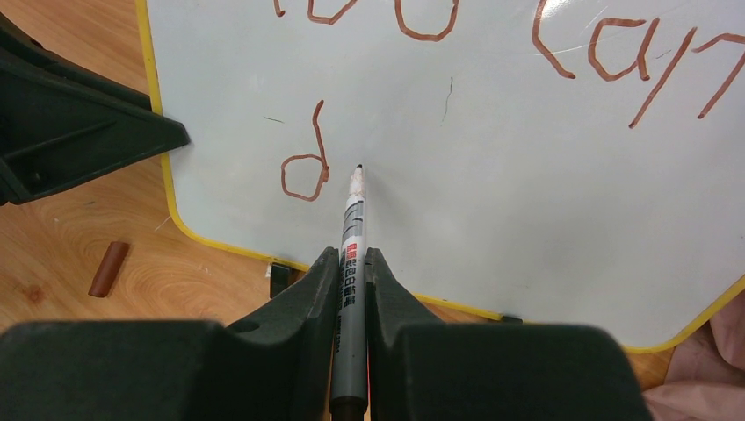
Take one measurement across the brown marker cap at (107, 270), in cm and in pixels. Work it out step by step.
Real size ≈ 4.1 cm
Edges: (96, 296), (121, 242)
Size in pixels = √((121 - 96)² + (296 - 242)²) = 60 px
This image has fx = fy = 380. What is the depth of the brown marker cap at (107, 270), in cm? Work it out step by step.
Depth = focal length × real size / size in pixels = 380 × 4.1 / 60 = 26.0 cm
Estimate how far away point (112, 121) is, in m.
0.19
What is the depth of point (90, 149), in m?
0.19
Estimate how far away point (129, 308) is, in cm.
27.6
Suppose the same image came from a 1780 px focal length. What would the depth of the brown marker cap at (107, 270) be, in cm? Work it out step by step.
Depth = focal length × real size / size in pixels = 1780 × 4.1 / 60 = 121.6 cm
